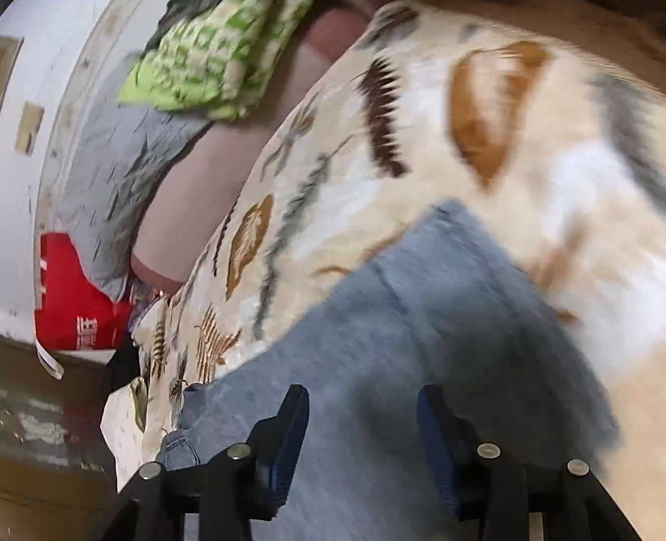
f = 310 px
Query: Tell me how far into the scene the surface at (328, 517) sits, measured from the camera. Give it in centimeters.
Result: Its depth is about 16 centimeters.
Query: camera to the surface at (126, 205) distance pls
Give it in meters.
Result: It's roughly 0.58 meters from the lens.
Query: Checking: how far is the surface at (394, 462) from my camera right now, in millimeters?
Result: I'd estimate 148 millimeters.
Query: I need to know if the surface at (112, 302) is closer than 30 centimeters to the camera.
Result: No
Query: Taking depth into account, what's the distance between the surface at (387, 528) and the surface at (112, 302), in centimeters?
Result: Close to 92 centimeters.
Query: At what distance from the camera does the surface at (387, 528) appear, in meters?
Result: That's 0.13 meters.
